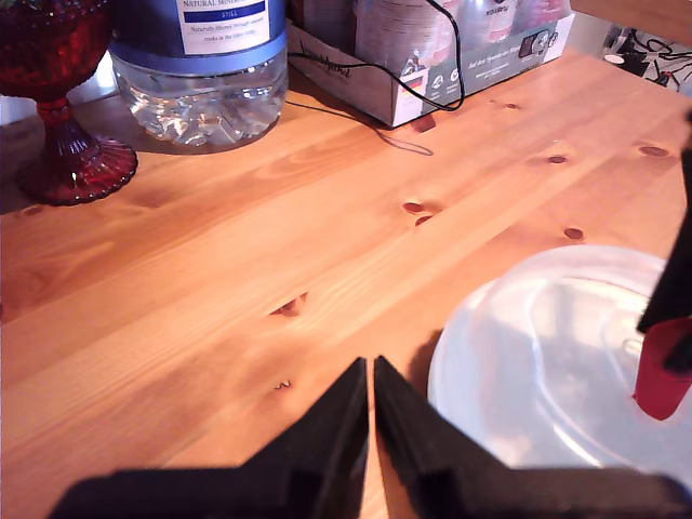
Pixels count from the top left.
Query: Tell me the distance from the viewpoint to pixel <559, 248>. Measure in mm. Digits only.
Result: 359
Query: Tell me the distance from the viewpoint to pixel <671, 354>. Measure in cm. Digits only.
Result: 21
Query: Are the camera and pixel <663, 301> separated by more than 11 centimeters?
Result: yes
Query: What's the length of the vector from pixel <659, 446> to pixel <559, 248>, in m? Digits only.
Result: 0.14
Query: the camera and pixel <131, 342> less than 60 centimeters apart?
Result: yes
